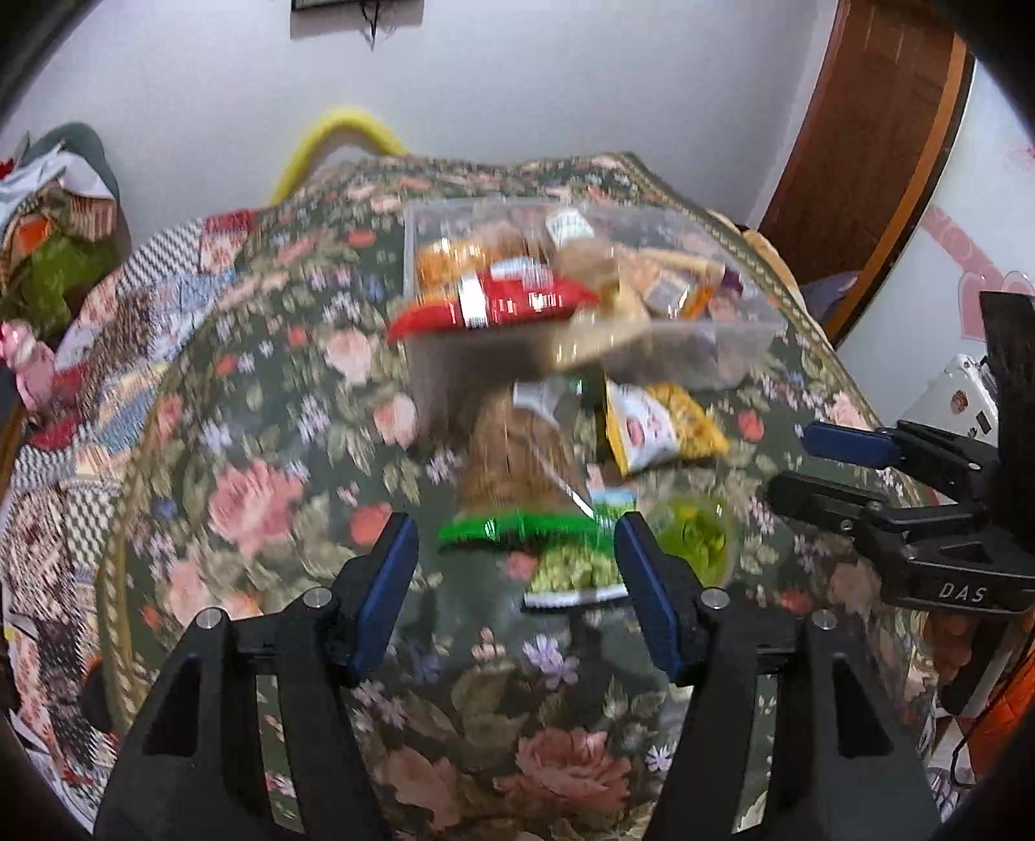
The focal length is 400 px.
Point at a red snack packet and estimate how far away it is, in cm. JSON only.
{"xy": [515, 293], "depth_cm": 16.8}
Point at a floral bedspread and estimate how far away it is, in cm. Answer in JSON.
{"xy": [501, 722], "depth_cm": 13.8}
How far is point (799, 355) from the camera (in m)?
0.316
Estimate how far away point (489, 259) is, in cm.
24.5
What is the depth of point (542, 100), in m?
1.087
